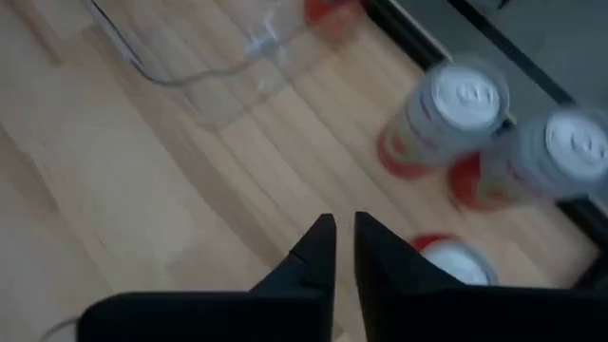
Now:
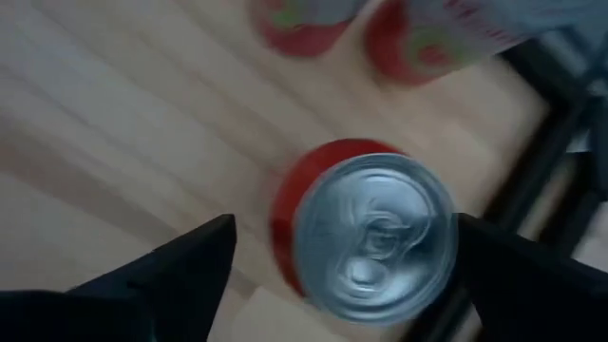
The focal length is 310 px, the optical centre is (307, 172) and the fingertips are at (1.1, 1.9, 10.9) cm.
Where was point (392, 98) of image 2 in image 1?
[466, 217]
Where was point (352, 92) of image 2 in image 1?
[436, 208]
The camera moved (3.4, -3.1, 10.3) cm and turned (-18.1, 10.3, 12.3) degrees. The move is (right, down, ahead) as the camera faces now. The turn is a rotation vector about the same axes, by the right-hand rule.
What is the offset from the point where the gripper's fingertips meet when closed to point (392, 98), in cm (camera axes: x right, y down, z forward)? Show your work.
Match in image 1: (466, 217)
Lens distortion: small
Corrected for the turn = (466, 217) rotated by (18.1, -10.3, -12.3) degrees = (399, 91)
Disparity in x = 399 - 392 = 7 px, too small to triangulate
Depth by eye ≈ 22.7 cm
Right of the camera = (x - centre x) · depth / focal length = (392 - 307) · 22.7 / 310 = 6.2 cm
Down from the camera = (y - centre y) · depth / focal length = (98 - 172) · 22.7 / 310 = -5.4 cm
Offset = (right, down, depth) - fingertips = (6.2, -5.4, 22.7) - (1.1, 1.9, 10.9) = (5.1, -7.3, 11.8) cm
Would closing now pinch that exact spot? no
